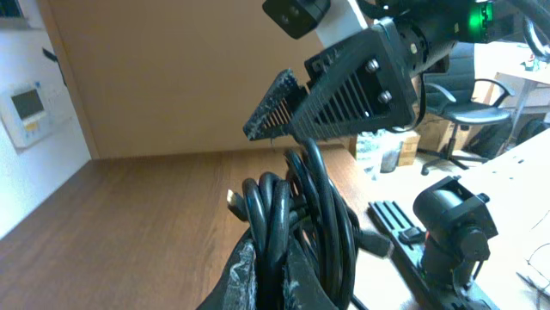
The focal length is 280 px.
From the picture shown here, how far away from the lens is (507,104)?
228.8 centimetres

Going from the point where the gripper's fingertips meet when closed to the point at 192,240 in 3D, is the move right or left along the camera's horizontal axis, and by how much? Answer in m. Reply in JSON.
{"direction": "left", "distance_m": 0.158}

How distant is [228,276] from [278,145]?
85.1cm

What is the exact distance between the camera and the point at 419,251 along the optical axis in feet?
1.482

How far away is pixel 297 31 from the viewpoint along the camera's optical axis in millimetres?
237

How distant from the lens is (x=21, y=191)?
0.600 meters

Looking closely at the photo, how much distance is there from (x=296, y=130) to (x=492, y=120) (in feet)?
7.621

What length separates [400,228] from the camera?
50.8cm

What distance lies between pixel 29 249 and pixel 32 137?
0.260 metres

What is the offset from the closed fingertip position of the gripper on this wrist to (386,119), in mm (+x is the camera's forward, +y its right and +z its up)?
(82, 72, 57)

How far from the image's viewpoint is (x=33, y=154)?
2.107 feet

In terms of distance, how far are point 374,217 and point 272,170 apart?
0.994 ft

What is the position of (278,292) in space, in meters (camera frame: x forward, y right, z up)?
(0.082, 0.001, -0.040)

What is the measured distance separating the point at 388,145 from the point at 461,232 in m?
2.092

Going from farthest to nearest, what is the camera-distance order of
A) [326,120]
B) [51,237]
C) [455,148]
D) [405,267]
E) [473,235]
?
[455,148]
[51,237]
[405,267]
[473,235]
[326,120]

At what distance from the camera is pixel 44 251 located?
515 millimetres

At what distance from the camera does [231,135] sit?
88.6 cm

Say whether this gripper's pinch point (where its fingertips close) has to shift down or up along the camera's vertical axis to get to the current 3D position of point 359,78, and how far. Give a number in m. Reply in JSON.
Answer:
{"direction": "up", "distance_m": 0.082}

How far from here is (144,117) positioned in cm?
83.9

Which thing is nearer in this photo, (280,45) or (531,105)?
(280,45)

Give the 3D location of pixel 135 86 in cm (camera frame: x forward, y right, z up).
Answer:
(79.9, -40.4, 19.8)

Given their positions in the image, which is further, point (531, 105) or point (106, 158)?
point (531, 105)

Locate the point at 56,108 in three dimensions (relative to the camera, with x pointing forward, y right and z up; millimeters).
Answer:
(721, -573, 124)

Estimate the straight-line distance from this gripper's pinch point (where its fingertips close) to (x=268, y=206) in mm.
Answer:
16

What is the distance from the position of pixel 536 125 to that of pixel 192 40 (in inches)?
109.29

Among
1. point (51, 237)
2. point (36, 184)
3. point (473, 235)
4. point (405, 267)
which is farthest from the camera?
point (36, 184)

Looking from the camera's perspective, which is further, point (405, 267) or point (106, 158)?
point (106, 158)
